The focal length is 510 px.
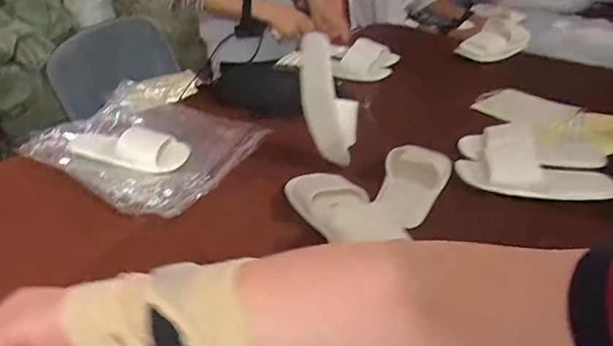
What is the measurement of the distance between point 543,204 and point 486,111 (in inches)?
16.46

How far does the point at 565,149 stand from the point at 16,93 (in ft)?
6.801

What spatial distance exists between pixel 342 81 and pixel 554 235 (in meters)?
0.682

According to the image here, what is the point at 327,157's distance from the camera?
3.112 feet

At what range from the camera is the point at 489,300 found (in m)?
0.295

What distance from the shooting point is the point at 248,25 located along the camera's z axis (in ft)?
4.270

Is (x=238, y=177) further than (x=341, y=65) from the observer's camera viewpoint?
No

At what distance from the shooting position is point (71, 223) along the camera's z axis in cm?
77.0

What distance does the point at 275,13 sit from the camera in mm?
1253

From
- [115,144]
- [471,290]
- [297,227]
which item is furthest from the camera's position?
[115,144]

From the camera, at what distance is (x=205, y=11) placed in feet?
4.243

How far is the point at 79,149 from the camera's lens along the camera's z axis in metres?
0.938

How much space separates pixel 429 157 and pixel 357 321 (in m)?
0.581

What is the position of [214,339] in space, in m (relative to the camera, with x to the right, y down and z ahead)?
(-0.062, 0.112, 0.343)

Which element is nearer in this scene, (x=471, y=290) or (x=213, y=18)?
(x=471, y=290)

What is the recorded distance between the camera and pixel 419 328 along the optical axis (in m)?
0.311

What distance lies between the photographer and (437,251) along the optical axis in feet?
1.029

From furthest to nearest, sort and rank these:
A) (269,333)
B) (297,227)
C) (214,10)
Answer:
(214,10) → (297,227) → (269,333)

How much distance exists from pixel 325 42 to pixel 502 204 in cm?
39.0

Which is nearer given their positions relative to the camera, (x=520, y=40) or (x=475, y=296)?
(x=475, y=296)

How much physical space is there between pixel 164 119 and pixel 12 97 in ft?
4.657

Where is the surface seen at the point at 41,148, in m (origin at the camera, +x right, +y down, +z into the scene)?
(-0.492, -0.045, 0.942)

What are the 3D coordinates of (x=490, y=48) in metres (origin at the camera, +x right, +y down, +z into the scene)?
(0.532, -0.361, 1.471)
